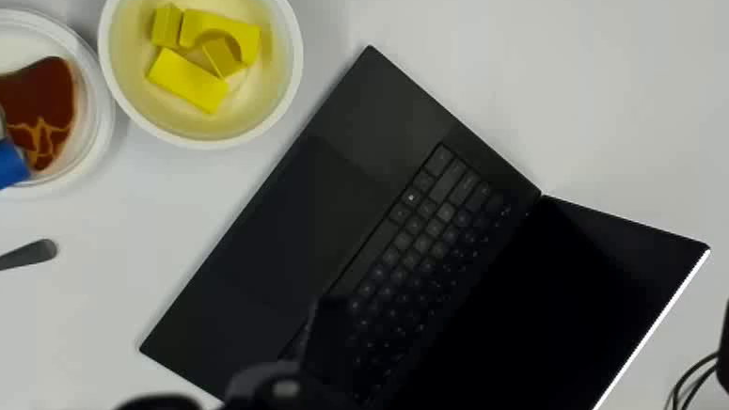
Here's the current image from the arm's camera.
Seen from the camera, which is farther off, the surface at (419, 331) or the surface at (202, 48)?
the surface at (419, 331)
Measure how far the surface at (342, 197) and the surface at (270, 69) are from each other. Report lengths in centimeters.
The distance is about 13 cm.
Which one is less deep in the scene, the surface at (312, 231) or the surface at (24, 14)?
That's the surface at (24, 14).
